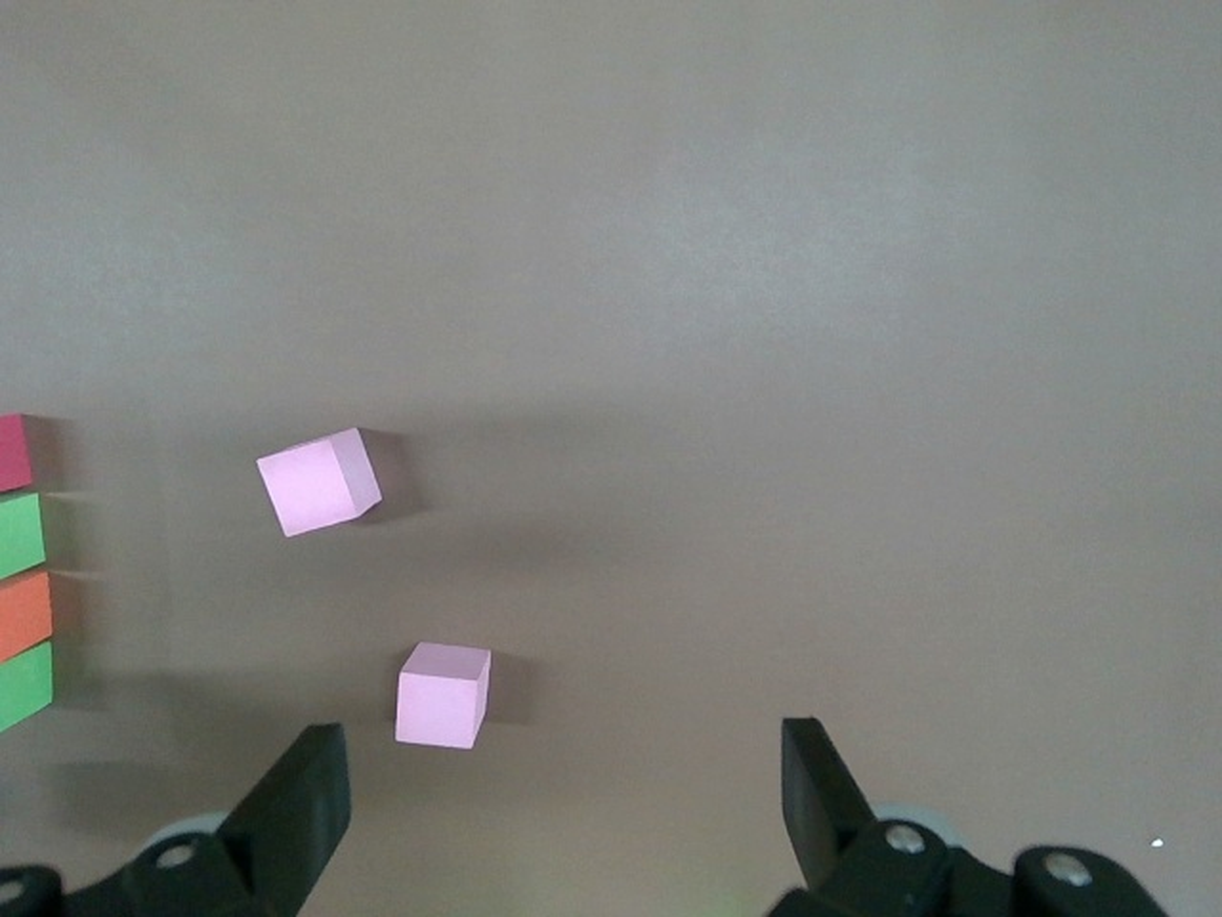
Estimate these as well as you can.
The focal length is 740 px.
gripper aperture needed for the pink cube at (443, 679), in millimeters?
67 mm or so.
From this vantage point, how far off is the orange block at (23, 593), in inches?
Looks like 23.9 in.
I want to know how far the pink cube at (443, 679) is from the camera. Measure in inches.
Maybe 22.8 in.
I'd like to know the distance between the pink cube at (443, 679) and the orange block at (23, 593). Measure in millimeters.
Around 362 mm, point to point.
